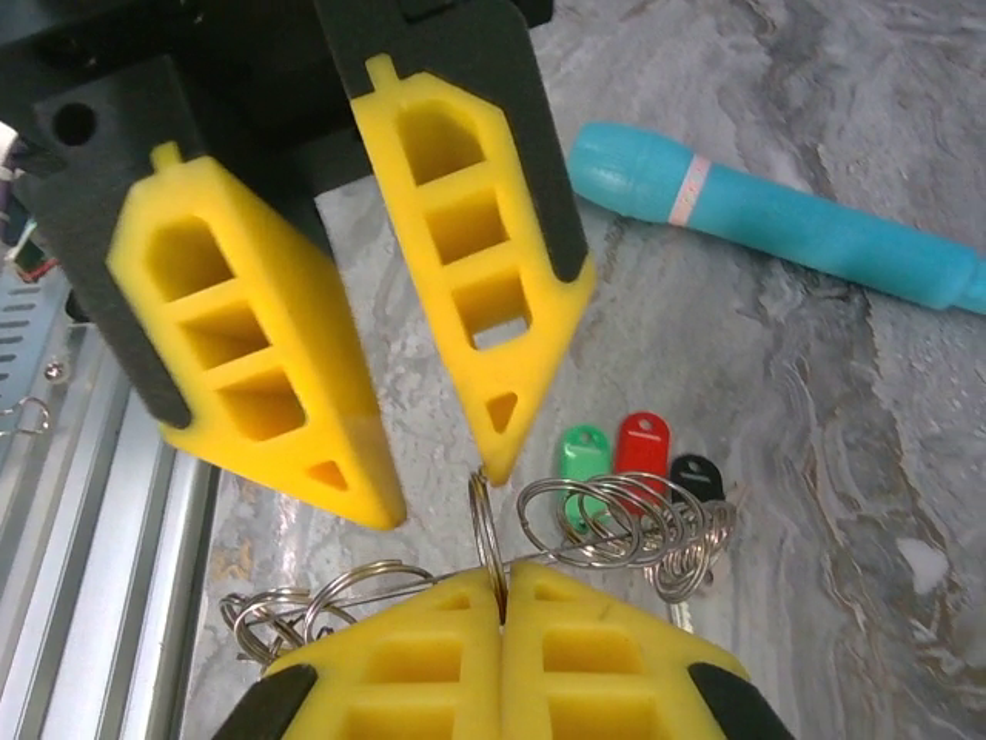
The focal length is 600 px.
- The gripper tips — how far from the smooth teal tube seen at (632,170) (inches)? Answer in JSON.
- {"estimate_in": 10.4}
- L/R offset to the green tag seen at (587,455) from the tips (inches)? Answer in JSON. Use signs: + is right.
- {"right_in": 1.5}
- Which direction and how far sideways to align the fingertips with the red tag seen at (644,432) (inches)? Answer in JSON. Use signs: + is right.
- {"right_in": 2.5}
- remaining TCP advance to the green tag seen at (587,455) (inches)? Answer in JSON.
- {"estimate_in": 5.7}
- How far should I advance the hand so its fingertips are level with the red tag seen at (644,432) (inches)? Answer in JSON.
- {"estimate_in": 6.1}
